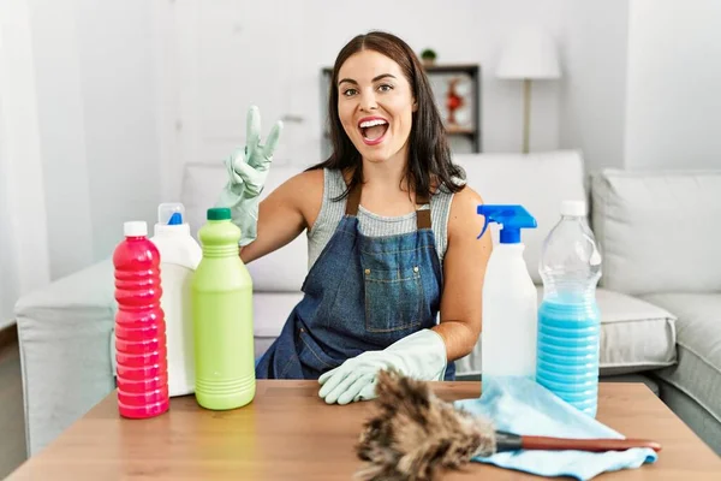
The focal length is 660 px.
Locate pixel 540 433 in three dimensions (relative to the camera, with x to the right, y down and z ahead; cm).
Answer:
(21, 22, 77)

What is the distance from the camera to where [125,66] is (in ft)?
11.3

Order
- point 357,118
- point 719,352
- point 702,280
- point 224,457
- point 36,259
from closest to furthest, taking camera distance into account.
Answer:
1. point 224,457
2. point 357,118
3. point 719,352
4. point 702,280
5. point 36,259

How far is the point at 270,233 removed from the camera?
1.33 m

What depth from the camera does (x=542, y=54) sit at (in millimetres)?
3490

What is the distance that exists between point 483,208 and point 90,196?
2633 mm

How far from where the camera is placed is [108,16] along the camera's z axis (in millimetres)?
3281

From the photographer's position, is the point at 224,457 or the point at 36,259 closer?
the point at 224,457

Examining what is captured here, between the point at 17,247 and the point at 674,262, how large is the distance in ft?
8.27

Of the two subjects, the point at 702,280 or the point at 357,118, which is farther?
the point at 702,280

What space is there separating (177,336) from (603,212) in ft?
6.00

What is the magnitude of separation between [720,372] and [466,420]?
1.22 metres

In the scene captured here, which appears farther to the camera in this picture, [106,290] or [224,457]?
[106,290]

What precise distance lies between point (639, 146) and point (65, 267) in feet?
8.56

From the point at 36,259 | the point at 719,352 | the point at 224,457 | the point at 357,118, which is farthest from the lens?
the point at 36,259

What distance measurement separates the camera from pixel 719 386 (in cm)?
165

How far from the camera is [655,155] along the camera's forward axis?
2.88 m

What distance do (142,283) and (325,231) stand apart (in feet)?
1.65

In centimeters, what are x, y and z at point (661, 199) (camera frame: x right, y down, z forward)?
(103, -14, 226)

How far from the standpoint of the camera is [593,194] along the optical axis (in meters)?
2.41

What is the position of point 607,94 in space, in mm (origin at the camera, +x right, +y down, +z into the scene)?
(1158, -685, 3104)

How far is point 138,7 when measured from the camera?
11.9 feet

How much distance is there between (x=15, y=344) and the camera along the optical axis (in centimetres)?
274
